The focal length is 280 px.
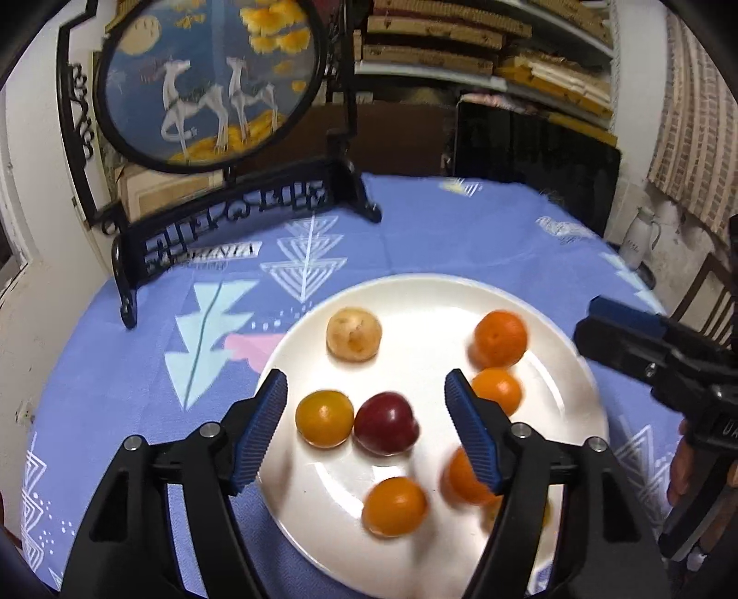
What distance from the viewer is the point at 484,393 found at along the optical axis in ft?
0.57

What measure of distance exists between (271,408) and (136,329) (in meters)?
0.28

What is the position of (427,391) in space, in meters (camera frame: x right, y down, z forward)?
(0.047, 0.067, 0.202)

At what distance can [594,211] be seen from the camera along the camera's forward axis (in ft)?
3.43

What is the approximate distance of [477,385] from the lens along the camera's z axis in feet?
0.59

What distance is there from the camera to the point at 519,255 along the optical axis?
344mm

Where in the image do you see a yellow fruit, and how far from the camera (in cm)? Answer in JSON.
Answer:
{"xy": [324, 418], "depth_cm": 15.3}

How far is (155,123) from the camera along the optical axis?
0.21 meters

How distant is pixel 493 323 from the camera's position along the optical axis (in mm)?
206

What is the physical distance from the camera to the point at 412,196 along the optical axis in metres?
0.49

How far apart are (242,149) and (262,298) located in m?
0.20

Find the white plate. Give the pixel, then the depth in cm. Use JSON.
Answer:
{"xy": [577, 415], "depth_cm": 16.2}

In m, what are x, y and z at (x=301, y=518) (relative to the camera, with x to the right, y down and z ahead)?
(-0.034, 0.117, 0.119)

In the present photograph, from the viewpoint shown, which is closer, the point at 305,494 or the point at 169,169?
the point at 305,494

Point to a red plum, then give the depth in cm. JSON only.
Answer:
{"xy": [386, 423], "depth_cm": 14.8}

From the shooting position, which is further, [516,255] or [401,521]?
[516,255]

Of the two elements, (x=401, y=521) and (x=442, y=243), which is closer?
(x=401, y=521)

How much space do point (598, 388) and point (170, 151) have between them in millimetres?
529

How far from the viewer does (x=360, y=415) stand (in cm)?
15.6

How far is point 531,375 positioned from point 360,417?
0.15 meters
